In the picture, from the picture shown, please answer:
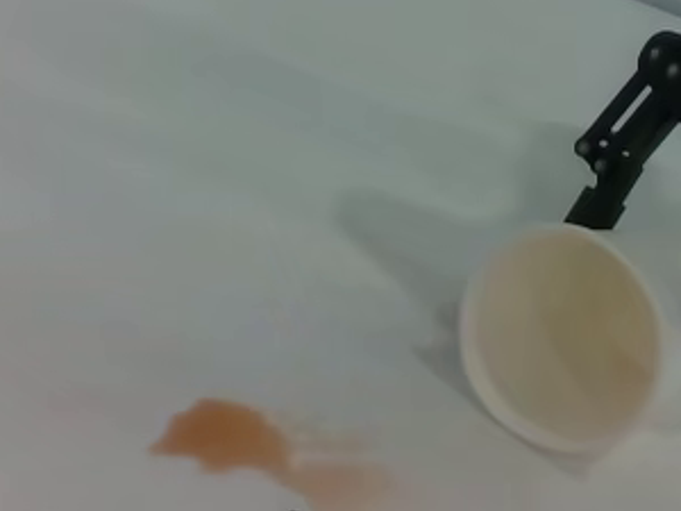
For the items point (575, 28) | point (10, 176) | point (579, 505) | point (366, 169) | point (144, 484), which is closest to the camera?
point (144, 484)

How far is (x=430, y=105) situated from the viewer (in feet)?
2.163

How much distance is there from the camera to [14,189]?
0.499 meters

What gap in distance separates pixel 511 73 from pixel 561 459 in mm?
318

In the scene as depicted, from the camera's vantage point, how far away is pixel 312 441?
42.4 centimetres

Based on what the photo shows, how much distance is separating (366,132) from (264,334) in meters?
0.177

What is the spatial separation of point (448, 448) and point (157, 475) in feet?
0.314

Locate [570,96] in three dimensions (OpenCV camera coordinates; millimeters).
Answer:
(121, -83, 718)

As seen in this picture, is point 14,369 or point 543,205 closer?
point 14,369

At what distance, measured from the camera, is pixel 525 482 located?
43.3 centimetres

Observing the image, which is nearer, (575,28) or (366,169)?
(366,169)

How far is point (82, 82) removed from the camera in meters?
0.584

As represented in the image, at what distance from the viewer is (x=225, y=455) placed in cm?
40.8

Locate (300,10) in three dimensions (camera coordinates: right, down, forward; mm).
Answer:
(-21, -129, 721)

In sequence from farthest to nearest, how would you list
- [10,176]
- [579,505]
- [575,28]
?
[575,28] → [10,176] → [579,505]

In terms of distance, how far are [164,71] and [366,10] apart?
17.0 centimetres

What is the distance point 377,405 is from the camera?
446 mm

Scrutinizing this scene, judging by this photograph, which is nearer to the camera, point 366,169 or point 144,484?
point 144,484

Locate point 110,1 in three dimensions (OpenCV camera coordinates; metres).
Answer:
(-0.111, -0.123, 0.664)

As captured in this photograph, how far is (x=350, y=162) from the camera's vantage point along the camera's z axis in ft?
1.928

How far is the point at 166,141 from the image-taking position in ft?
1.832

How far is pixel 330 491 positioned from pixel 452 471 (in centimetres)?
4.3

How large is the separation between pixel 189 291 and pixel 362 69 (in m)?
0.235
